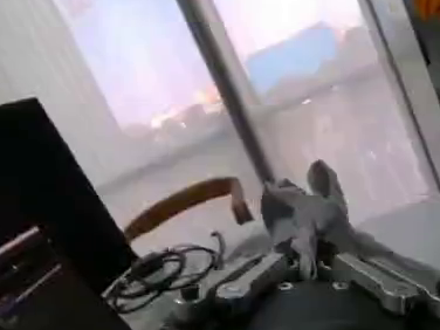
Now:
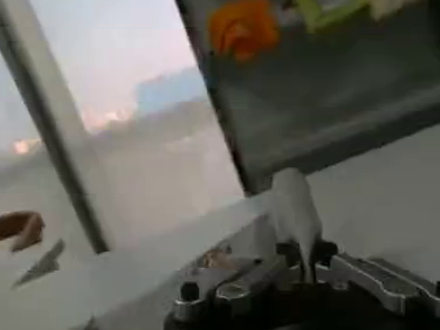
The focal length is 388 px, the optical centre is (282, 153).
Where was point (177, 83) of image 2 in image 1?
[348, 50]
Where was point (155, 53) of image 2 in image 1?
[326, 22]
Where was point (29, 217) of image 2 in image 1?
[229, 179]
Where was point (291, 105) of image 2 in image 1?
out of view
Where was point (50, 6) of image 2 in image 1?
out of view
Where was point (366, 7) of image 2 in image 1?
out of view
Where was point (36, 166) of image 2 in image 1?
[225, 135]
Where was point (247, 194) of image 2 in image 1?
out of view
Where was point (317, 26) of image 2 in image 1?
out of view
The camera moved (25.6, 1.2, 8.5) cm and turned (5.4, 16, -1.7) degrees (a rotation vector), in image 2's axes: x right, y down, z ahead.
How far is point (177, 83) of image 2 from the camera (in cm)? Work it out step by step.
Match in image 1: (348, 50)
Lens distortion: small
Without the rotation = (348, 50) rotated by (-5.4, -16, 1.7) degrees = (241, 90)
Parallax in x = 241 − 177 = 64 px
Pixels from centre = 241 − 282 = -41 px
Depth = (focal length × move right − pixels from centre × move ahead) / parallax = (388 × 25.6 − (-41) × 8.5) / 64 = (9932.8 − (-348.5)) / 64 = 10281.3 / 64 = 160.6 cm
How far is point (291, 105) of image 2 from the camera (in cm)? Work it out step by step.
Match in image 1: out of view, so can't triangulate
Depth by eye ≈ 147.7 cm
